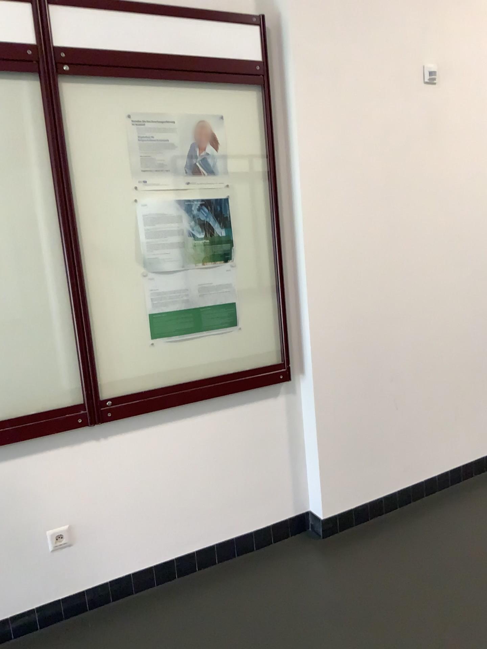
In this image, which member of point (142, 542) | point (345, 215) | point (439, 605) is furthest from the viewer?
point (345, 215)

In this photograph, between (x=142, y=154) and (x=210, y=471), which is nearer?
(x=142, y=154)

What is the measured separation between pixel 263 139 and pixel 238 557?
6.28 ft

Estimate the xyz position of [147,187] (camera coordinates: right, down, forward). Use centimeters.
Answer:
(-39, -54, 218)

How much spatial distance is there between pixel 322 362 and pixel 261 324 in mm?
342

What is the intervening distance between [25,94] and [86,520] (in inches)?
65.3

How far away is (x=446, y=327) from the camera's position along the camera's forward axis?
294 centimetres

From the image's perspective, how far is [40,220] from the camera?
2.02 m

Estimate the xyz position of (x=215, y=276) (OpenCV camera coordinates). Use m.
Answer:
(-0.13, -0.20, 2.37)

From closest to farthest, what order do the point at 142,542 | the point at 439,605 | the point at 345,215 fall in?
the point at 439,605 → the point at 142,542 → the point at 345,215

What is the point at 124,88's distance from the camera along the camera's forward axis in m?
2.10

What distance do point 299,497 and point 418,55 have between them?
2253 millimetres

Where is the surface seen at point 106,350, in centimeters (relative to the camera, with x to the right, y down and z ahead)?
(-55, 11, 218)

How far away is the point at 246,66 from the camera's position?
229 centimetres

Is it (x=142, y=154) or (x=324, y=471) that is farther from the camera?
(x=324, y=471)

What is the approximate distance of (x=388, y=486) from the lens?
9.37ft

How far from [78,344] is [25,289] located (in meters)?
0.29

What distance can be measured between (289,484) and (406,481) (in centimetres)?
69

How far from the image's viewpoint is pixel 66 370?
2.12 metres

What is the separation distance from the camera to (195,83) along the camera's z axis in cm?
221

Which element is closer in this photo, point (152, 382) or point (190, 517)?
point (152, 382)

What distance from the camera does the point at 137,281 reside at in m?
2.20

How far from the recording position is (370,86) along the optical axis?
2.54 m
